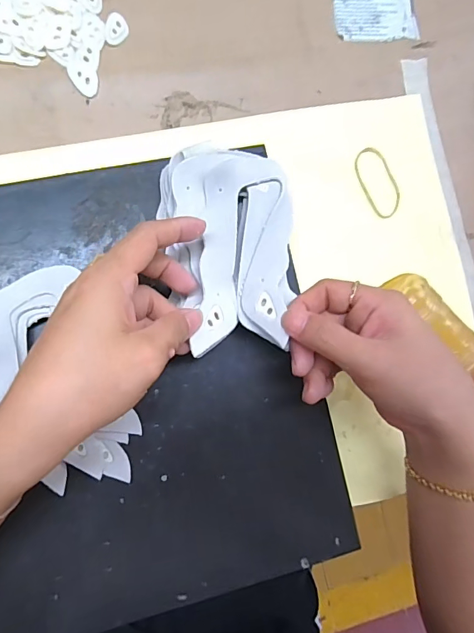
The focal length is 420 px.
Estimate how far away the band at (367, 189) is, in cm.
34.4
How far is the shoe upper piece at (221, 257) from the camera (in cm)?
27.3
